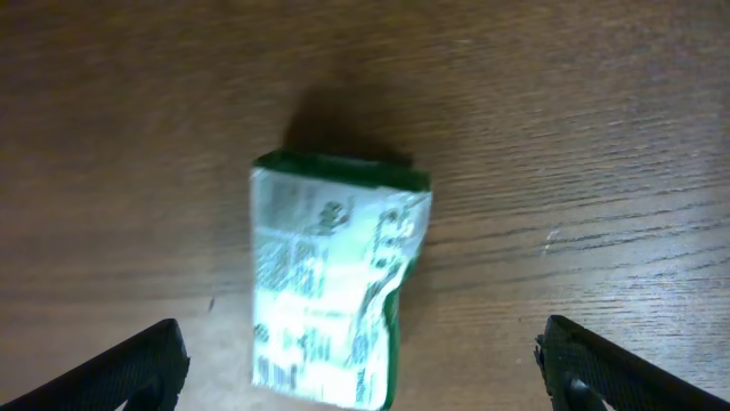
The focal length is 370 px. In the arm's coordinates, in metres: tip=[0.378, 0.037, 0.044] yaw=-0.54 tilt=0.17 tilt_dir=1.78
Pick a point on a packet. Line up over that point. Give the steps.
Packet: pixel (337, 280)
Going straight down, the gripper lands at: (371, 290)
Error right in the image ≈ -0.011 m
Error up in the image ≈ 0.003 m
Image right, in the arm's axes = (cos(yaw), sin(yaw)) = (cos(-0.54), sin(-0.54)) = (0.858, -0.514)
Image up, in the arm's axes = (-sin(yaw), cos(yaw)) = (0.514, 0.858)
Move = error right × image right + error up × image up = -0.011 × (0.858, -0.514) + 0.003 × (0.514, 0.858) = (-0.008, 0.008) m
New position = tip + move = (0.378, 0.037) + (-0.008, 0.008) = (0.370, 0.045) m
Length of the move = √((-0.008)² + 0.008²) = 0.011 m
Lined up before the move (within 0.02 m)? 0.011 < 0.02, so yes
